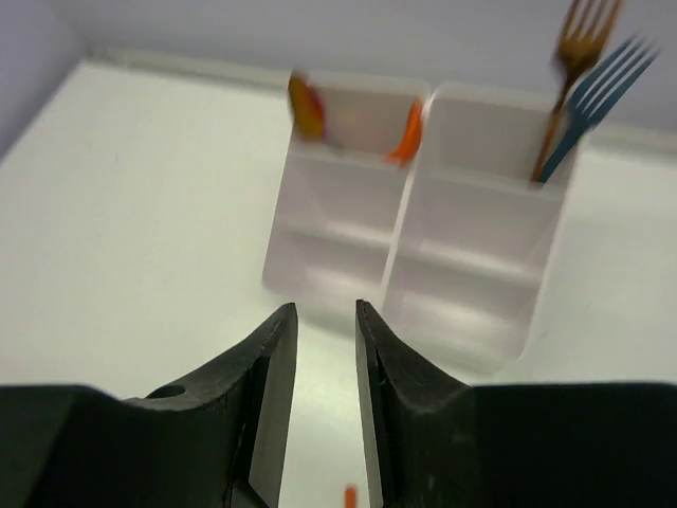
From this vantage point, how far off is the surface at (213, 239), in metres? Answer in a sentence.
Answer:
The range from the camera to the surface at (213, 239) is 0.425 metres.
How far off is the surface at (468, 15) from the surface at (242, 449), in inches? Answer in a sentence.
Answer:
Measured in 3D, the distance from the surface at (242, 449) to the surface at (468, 15) is 15.8 inches.
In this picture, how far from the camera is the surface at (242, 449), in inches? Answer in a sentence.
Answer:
The surface at (242, 449) has a depth from the camera of 2.7 inches.
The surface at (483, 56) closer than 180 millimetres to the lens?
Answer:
Nope.
